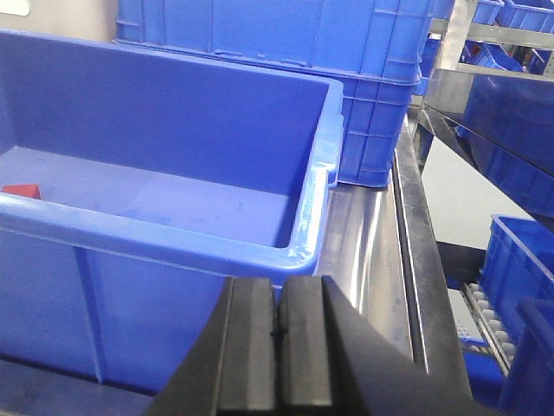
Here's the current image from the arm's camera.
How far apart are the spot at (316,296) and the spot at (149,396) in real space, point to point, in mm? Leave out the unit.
264

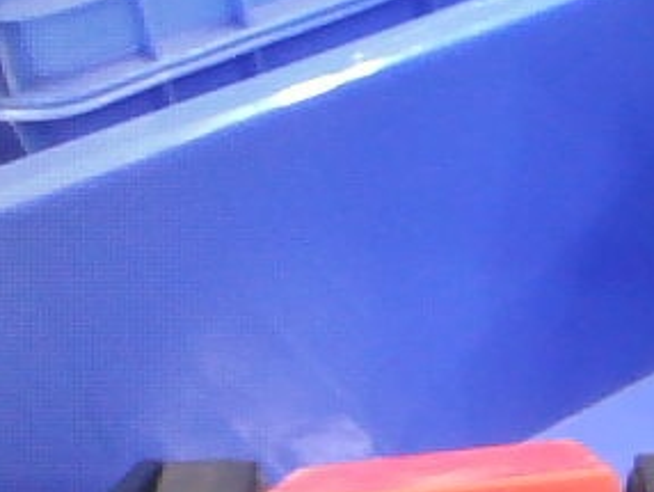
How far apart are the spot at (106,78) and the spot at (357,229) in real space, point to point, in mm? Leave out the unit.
94

